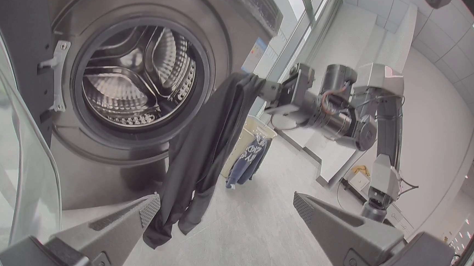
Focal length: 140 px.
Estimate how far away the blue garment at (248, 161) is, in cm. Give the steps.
True size ≈ 34.0 cm
Opposite edges: (230, 188), (265, 138)
Size in pixels = √((265 − 230)² + (188 − 138)²) = 61 px
Distance from the camera = focal length × true size ÷ size in pixels = 140 × 34.0 ÷ 61 = 78.0 cm
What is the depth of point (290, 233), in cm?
67.4
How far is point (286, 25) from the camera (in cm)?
155.0
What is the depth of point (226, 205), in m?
0.691
